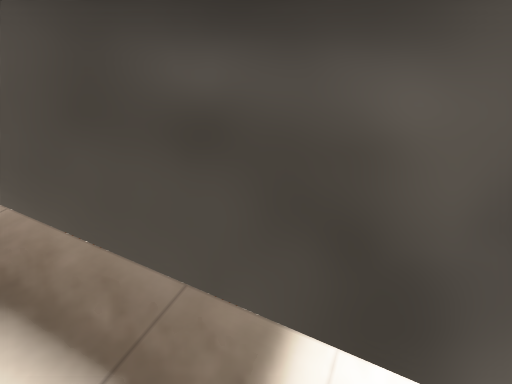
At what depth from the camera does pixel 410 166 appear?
0.376 feet

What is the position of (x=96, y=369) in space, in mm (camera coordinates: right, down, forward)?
(-328, 365, 622)

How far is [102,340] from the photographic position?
2.215ft

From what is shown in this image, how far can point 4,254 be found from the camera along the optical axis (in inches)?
35.48

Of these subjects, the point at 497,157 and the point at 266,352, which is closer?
the point at 497,157

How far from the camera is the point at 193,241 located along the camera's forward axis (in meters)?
0.20

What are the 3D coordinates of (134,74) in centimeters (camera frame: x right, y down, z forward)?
(-6.1, -5.9, 15.2)

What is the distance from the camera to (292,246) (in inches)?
6.35

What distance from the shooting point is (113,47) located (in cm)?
14.9

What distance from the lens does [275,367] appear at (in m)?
0.63

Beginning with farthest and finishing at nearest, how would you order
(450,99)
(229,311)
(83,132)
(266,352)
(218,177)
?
(229,311), (266,352), (83,132), (218,177), (450,99)

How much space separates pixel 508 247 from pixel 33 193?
0.33 metres

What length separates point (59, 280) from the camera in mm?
819

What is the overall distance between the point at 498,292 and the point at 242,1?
0.15 m

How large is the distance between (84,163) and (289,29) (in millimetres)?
170

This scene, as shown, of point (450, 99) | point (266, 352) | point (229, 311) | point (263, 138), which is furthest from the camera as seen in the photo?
point (229, 311)

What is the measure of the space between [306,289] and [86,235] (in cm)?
19.8

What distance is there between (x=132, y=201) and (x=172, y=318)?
0.60 m

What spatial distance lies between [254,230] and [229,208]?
19 mm

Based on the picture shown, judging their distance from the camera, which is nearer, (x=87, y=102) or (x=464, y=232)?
(x=464, y=232)

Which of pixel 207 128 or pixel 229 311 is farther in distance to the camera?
pixel 229 311

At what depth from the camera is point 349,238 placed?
14.3 cm

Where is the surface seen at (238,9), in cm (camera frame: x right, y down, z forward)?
(-0.7, -6.9, 11.4)
